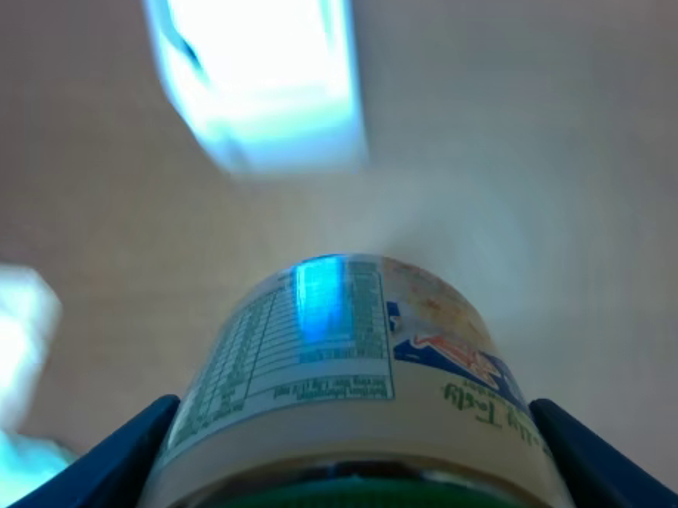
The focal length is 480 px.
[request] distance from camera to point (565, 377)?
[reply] 10.1 in.
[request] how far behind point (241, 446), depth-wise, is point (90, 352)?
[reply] 9.3 in.
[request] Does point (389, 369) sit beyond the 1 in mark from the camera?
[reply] Yep.
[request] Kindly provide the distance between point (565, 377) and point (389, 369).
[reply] 8.8 in.
